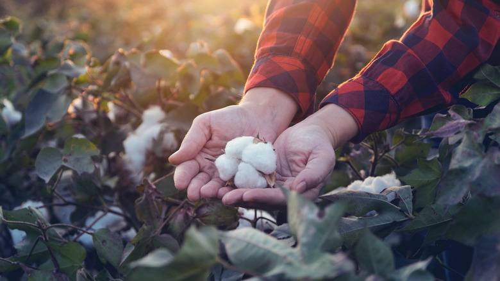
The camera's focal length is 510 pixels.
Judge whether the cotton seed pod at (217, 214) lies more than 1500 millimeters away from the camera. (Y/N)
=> N
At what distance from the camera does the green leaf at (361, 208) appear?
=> 621 millimeters
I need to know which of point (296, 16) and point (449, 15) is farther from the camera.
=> point (296, 16)
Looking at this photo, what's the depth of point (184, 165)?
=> 709 millimeters
